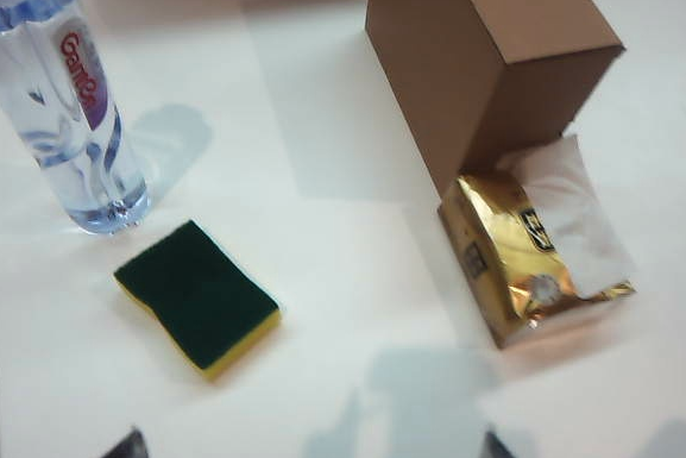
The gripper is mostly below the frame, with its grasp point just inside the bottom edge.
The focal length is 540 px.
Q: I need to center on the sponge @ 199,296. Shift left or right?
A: left
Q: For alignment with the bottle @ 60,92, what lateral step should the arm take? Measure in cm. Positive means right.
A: -16.4
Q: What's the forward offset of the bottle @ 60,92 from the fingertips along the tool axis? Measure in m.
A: 0.239
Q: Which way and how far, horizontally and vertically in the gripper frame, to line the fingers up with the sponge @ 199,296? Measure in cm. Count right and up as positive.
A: [-11.3, -14.9]
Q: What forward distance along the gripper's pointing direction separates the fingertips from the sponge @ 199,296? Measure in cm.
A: 25.6
